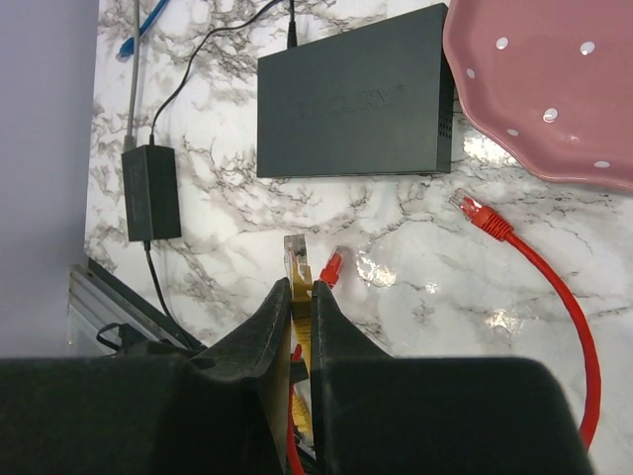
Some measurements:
- Looking at this photo, what's the depth of pixel (x=549, y=127)? A rough figure will do.
- It's roughly 21 centimeters from the lens.
- Would pixel (x=47, y=368) be farther from the viewpoint than pixel (x=255, y=173)?
- No
- How much farther than pixel (x=249, y=431) is pixel (x=122, y=65) from the camera? A rough figure will do.
- I'd say 45 centimeters.
- What is the Euclidean distance between pixel (x=249, y=431) and pixel (x=239, y=295)? A rough figure will do.
- They're about 34 centimeters apart.
